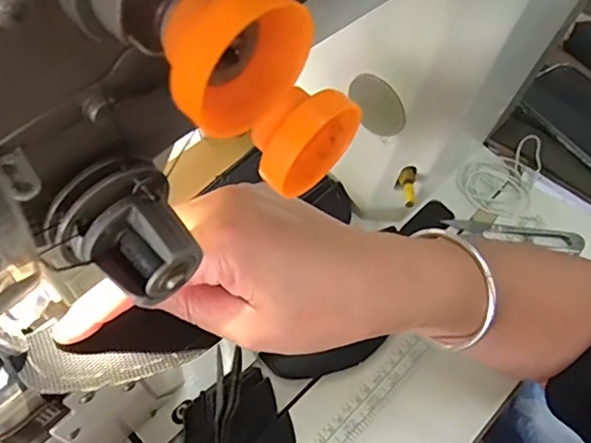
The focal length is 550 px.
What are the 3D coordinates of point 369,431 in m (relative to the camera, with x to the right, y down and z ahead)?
(0.053, 0.150, 0.393)

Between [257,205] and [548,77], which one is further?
[548,77]

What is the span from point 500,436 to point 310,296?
0.465m

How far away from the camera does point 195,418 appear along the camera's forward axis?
375 mm

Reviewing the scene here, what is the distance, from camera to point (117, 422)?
377mm

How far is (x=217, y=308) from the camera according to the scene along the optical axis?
0.748 ft

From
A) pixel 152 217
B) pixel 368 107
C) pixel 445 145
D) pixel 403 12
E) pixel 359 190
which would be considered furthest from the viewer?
pixel 445 145

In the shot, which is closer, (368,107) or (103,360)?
(103,360)

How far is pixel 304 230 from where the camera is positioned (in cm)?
22.8

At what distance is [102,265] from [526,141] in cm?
48.3

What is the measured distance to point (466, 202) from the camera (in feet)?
1.647

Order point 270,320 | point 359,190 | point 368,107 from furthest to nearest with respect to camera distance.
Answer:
point 359,190 > point 368,107 > point 270,320

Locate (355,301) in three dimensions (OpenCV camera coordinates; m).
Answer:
(0.024, 0.032, 0.224)

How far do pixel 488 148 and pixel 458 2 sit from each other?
0.929 ft

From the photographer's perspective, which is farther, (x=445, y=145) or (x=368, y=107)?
(x=445, y=145)

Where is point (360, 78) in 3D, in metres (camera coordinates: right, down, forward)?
(0.043, -0.095, 0.365)

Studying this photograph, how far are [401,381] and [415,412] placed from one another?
0.024 meters

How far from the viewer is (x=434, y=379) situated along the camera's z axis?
40.9 cm

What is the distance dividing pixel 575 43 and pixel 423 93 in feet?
1.151

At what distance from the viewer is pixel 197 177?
48.9 centimetres

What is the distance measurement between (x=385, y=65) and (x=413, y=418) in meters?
0.248

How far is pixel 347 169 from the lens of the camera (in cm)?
45.5

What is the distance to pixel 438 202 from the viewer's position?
0.503m
